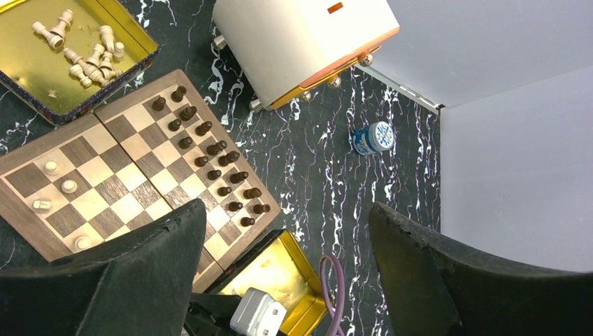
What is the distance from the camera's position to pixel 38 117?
1.249 feet

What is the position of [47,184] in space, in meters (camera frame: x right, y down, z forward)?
(-0.290, 0.016, 0.356)

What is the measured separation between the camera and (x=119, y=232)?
0.391m

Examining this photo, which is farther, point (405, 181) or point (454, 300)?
point (405, 181)

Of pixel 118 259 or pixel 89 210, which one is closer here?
pixel 118 259

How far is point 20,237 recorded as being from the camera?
35.4 centimetres

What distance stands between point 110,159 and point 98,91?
88 mm

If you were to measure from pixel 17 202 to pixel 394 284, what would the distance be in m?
0.416

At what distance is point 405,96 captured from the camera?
0.857 metres

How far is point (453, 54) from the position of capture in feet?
2.364

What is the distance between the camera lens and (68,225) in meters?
0.362

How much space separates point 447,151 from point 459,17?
0.432 metres

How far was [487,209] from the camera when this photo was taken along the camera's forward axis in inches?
31.57

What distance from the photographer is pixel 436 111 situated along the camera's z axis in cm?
94.0

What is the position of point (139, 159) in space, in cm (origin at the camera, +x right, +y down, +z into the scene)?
(-21.0, -1.6, 41.7)

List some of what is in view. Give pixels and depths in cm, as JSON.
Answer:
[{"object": "gold tin", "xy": [28, 80], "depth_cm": 37.6}, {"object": "board", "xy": [133, 164], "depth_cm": 41.2}]

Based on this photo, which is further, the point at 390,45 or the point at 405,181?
the point at 405,181

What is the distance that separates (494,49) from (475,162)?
312 millimetres
